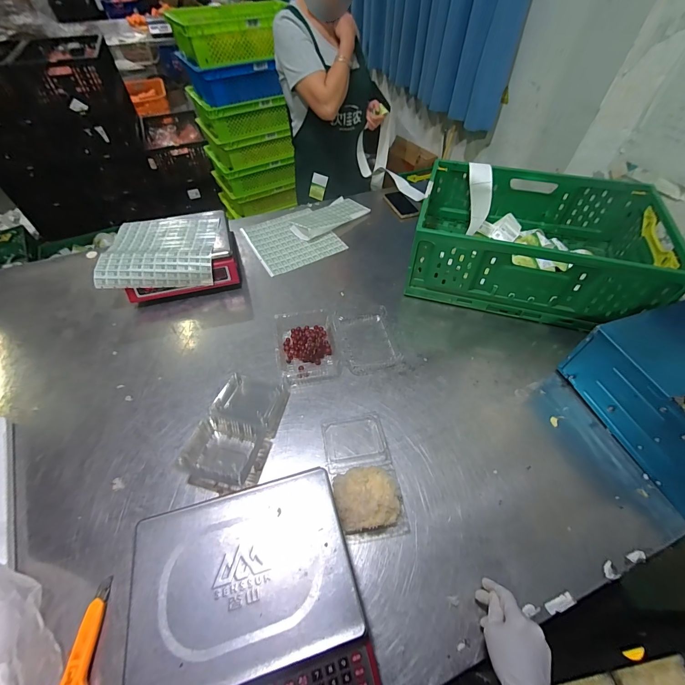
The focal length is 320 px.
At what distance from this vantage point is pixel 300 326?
0.849 meters

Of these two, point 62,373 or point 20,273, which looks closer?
point 62,373

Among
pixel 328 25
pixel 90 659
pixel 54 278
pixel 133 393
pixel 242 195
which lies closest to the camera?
pixel 90 659

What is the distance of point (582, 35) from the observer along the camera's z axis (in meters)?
1.259

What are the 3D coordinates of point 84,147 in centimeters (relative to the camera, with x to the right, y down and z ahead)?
(-140.2, -105.9, 175.5)

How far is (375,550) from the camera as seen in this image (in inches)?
21.97

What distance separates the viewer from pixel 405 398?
735 mm

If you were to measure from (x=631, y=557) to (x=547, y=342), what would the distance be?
514 mm

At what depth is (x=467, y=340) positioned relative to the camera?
36.84 inches

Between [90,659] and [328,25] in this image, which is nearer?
[90,659]

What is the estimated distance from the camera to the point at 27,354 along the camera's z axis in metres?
0.811

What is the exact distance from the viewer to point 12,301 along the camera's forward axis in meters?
0.897

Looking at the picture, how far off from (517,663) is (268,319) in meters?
0.790

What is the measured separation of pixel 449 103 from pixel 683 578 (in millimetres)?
2278

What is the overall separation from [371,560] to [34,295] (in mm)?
1101

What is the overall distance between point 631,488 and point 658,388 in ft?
0.661

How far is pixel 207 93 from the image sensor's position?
4.814 ft

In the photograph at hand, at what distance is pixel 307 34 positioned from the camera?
1.009 meters

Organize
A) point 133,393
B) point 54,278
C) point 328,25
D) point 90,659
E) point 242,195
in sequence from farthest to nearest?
point 242,195
point 328,25
point 54,278
point 133,393
point 90,659

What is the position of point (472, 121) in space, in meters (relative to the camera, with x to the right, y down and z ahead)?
(0.696, -1.181, 1.732)

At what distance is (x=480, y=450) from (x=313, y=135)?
1.191 m

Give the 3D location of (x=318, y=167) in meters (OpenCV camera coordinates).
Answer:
(-0.095, -0.696, 1.286)

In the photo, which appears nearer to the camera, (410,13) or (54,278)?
(54,278)
